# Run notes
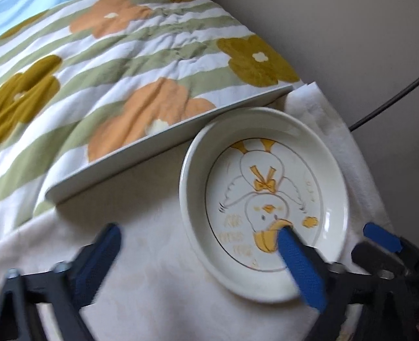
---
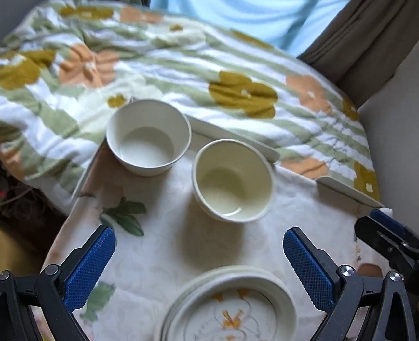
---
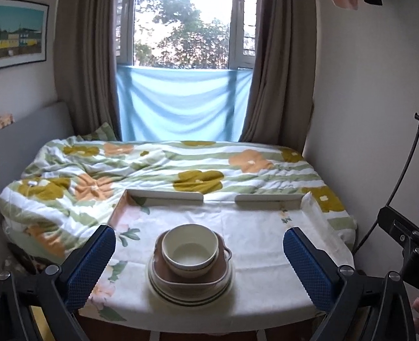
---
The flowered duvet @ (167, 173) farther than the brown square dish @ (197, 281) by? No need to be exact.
84 centimeters

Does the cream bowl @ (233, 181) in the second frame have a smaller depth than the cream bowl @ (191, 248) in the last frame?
yes

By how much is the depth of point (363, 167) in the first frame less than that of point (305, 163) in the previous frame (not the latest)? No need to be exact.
51 centimeters

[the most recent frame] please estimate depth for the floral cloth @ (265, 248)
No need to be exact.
52 centimeters

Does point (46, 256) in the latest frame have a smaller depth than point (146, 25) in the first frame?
no

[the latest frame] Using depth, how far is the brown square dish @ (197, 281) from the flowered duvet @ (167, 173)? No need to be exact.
89 centimeters

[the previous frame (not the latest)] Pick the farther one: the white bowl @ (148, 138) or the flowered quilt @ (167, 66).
the flowered quilt

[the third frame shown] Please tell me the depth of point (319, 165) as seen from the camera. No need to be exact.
141 centimeters

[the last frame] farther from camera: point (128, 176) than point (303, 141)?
no

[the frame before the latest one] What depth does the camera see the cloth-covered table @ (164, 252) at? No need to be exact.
25 centimeters

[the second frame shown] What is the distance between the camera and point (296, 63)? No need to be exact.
95 centimeters

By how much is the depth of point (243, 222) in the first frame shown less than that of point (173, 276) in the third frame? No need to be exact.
18 centimeters

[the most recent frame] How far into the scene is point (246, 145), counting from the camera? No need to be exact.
158 centimeters

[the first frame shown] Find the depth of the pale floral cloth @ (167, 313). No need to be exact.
13 centimeters

